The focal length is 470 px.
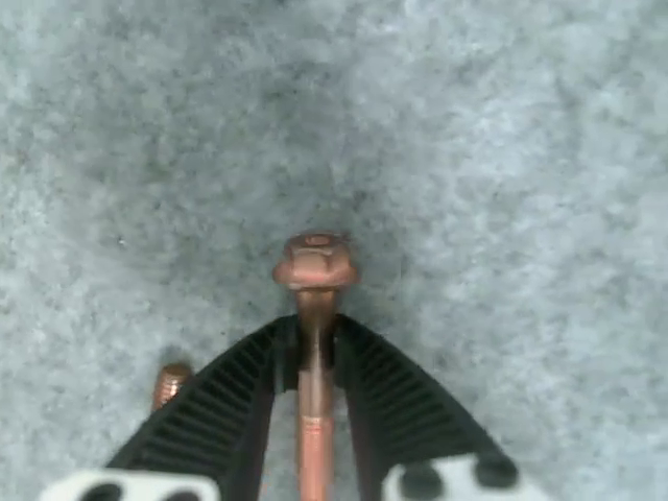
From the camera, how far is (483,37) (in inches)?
4.28

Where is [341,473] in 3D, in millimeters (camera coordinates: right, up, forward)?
(3, -64, 136)

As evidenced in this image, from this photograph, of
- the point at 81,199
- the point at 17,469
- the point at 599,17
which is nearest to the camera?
the point at 599,17

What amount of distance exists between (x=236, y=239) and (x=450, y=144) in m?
0.060

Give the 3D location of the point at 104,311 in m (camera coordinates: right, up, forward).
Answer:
(-0.064, -0.017, 0.133)

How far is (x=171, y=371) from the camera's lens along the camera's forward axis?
5.09 inches

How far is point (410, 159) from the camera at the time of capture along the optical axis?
11.6cm

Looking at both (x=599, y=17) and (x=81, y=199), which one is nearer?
(x=599, y=17)

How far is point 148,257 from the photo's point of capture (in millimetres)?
128

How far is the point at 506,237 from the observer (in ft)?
0.387

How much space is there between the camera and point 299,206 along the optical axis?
0.121m

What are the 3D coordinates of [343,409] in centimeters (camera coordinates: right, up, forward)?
(0.3, -4.2, 12.6)

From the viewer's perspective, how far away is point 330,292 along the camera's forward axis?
111mm

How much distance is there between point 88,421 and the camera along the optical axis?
141 millimetres

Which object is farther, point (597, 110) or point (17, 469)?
point (17, 469)

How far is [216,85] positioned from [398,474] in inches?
3.76

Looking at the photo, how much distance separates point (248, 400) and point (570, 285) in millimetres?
83

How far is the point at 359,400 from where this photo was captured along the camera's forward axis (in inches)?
3.77

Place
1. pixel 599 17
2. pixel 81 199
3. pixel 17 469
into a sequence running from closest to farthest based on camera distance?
pixel 599 17 → pixel 81 199 → pixel 17 469

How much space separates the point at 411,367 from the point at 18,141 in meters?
0.116

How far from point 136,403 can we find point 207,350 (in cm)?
2.8

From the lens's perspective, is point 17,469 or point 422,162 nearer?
point 422,162

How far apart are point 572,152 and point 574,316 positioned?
4.1 cm
